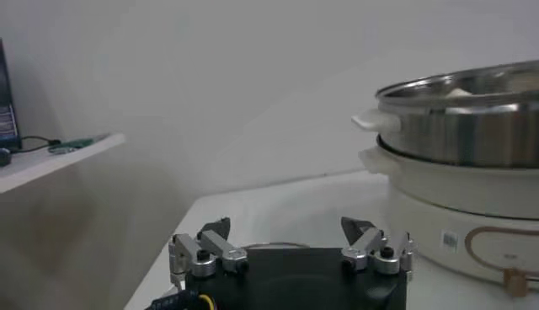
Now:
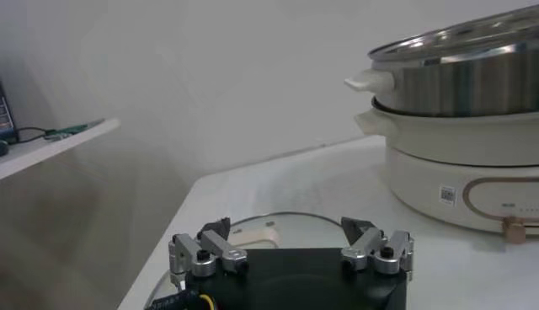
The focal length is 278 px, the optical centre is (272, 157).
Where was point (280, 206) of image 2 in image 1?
[278, 236]
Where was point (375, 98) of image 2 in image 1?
[379, 137]
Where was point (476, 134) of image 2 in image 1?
[479, 183]
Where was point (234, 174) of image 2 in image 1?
[234, 198]
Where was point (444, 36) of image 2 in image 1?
[448, 81]
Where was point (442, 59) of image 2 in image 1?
[447, 109]
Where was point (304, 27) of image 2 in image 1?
[313, 59]
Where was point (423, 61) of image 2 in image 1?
[428, 110]
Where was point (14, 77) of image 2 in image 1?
[26, 86]
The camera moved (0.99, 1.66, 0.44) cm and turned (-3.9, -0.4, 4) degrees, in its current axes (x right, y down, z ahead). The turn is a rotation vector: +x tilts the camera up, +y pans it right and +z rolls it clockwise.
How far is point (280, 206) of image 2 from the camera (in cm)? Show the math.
Match in image 1: (278, 236)
Lens distortion: small
Without the rotation = (278, 236) rotated by (3.9, 0.4, -4) degrees = (285, 215)
Parallax in y = 215 − 206 = 9 px, too small to triangulate
Depth ≈ 49.6 cm
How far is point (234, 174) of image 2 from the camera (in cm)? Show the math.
Match in image 1: (234, 198)
Lens distortion: small
Without the rotation = (234, 198) rotated by (3.9, 0.4, -4) degrees = (239, 181)
Parallax in y = 181 − 174 = 7 px, too small to triangulate
Depth ≈ 69.4 cm
